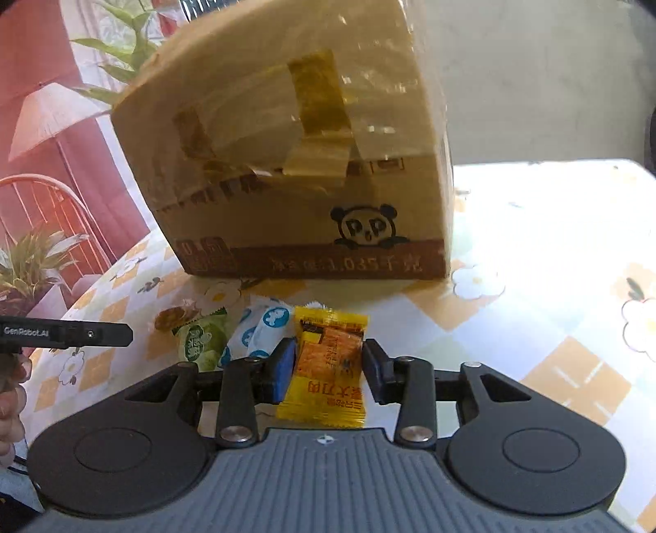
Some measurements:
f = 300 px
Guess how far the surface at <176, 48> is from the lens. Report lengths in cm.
The depth is 15.8 cm.
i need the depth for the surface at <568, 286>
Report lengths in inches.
6.5 in from the camera.
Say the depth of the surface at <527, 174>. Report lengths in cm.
Estimated at 30.8 cm.
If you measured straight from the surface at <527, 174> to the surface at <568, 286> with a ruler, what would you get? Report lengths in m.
That's roughly 0.211 m.
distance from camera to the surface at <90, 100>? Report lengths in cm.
Its depth is about 43.9 cm.
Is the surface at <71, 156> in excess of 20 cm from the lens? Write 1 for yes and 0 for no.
1
